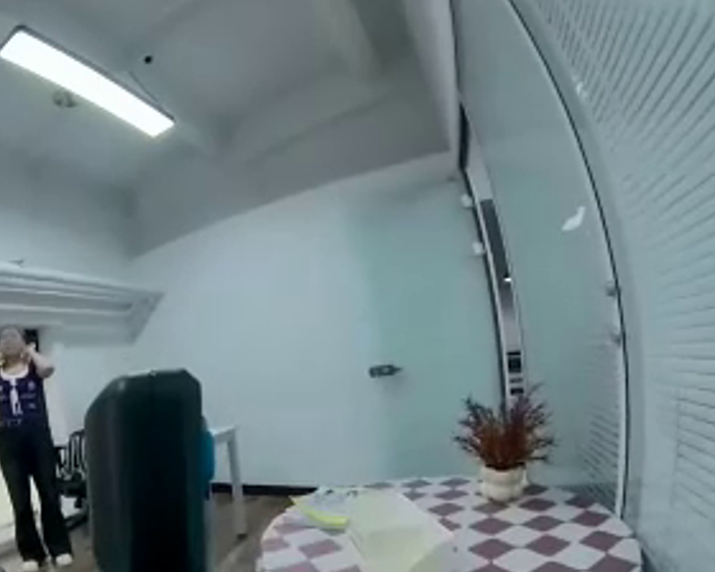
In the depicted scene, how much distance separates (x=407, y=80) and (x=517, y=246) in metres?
2.19

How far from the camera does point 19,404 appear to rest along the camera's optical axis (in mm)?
1620

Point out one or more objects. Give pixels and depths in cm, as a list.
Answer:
- remote control (149, 532): 5.6 cm

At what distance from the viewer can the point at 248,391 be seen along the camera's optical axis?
317.2 cm

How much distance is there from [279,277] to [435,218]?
128.2cm

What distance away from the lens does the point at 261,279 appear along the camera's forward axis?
3324 mm

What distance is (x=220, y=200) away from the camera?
355.1 centimetres

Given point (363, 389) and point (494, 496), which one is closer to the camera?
point (494, 496)

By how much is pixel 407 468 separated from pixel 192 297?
7.846 feet

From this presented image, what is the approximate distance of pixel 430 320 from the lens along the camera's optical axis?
299.4 centimetres

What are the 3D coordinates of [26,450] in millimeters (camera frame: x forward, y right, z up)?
(1592, -1960, -919)

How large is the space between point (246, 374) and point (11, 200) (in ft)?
8.29

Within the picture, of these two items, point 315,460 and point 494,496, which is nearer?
point 494,496

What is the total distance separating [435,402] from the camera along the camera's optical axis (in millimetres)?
2880

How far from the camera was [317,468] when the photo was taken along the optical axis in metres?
2.94

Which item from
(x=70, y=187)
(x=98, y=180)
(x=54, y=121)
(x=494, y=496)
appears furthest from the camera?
(x=98, y=180)

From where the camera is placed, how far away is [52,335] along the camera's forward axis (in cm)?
257.9

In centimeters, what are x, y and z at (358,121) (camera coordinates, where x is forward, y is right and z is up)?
(340.6, 6.6, 135.3)
